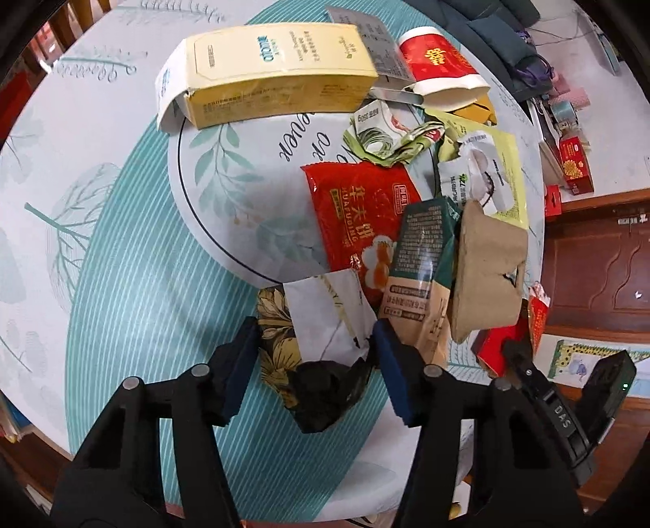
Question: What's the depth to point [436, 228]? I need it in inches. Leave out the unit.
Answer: 5.5

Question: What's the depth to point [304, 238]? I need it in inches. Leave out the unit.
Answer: 5.8

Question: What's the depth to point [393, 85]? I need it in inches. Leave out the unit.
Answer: 6.4

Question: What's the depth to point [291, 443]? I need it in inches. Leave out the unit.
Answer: 5.5

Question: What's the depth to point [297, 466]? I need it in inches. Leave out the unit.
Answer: 5.4

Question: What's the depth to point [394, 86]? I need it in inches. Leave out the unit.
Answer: 6.4

